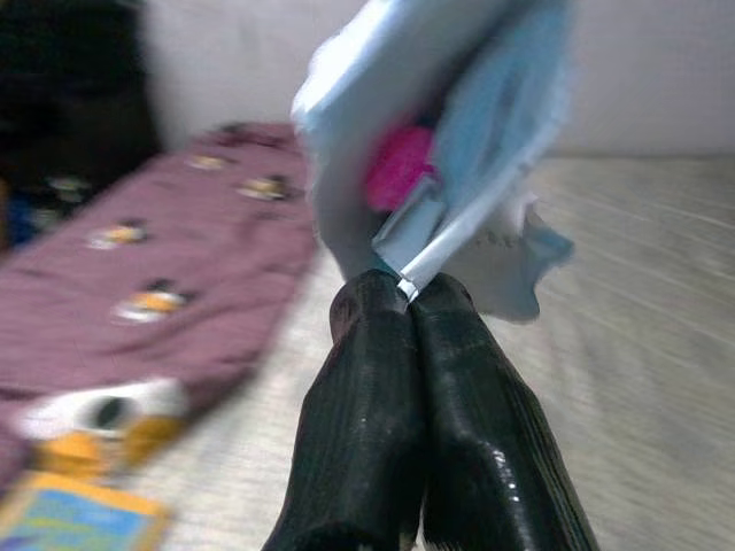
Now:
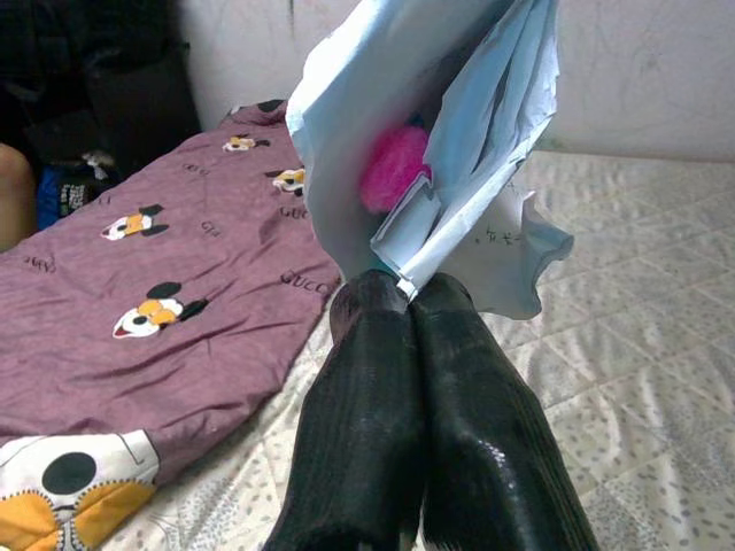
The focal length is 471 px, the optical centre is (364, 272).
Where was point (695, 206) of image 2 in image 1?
[599, 192]
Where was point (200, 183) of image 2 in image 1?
[174, 197]
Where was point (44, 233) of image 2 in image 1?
[32, 248]
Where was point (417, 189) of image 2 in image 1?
moved
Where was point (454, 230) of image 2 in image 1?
moved
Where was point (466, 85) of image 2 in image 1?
moved
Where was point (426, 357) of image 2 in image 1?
on the gripper
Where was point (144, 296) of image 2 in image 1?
[141, 292]
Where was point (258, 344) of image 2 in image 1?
[251, 319]
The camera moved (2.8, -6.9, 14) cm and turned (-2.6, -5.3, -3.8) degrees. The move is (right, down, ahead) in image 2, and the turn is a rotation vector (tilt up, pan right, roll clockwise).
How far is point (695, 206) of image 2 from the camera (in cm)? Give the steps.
In image 1: (599, 192)
Lens distortion: small
With the camera's turn undone = (599, 192) rotated by (2.6, 5.3, 3.8) degrees = (664, 183)
Disparity in x = 664 - 695 = -31 px
Pixels from centre = 664 - 364 = 300 px
Depth = (focal length · move right - pixels from centre · move ahead) / disparity = (471 · 2.8 - 300 · 14) / (-31) = (1318.8 - 4200) / (-31) = -2881.2 / (-31) = 92.9 cm
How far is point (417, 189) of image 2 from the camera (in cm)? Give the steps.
In image 1: it moved, so can't triangulate
Depth ≈ 10.2 cm
